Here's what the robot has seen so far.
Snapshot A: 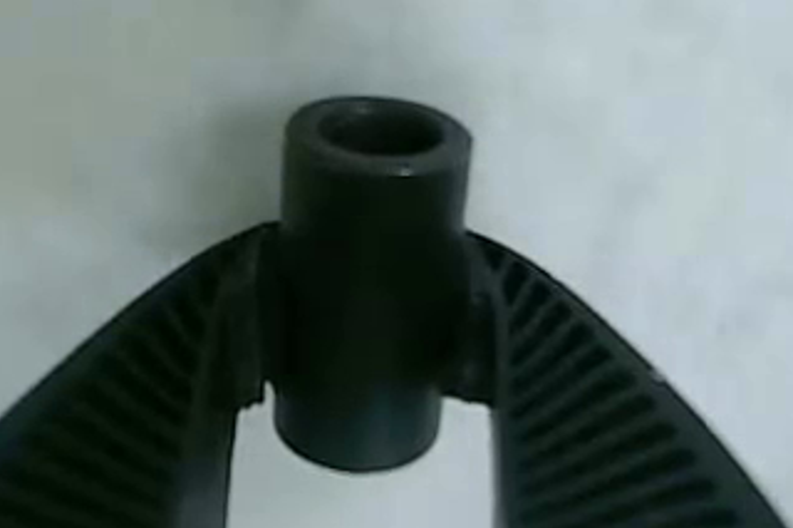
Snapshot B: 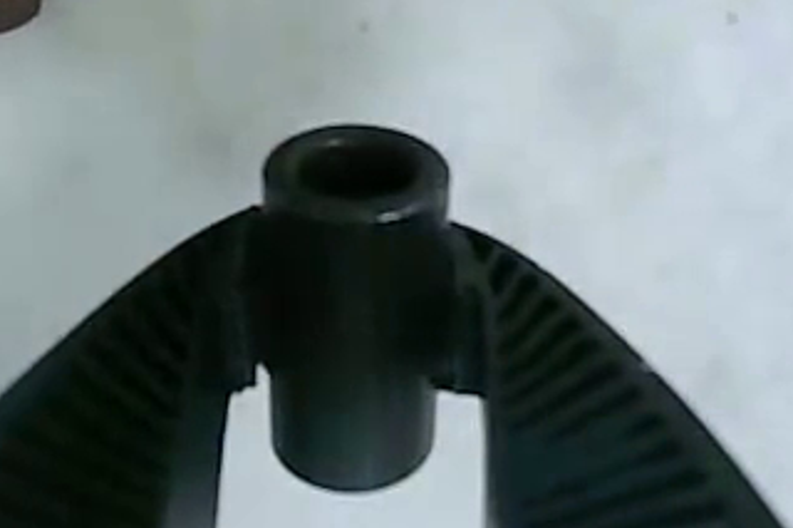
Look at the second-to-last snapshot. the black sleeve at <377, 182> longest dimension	4.4 cm
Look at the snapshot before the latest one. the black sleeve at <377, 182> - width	2.2 cm
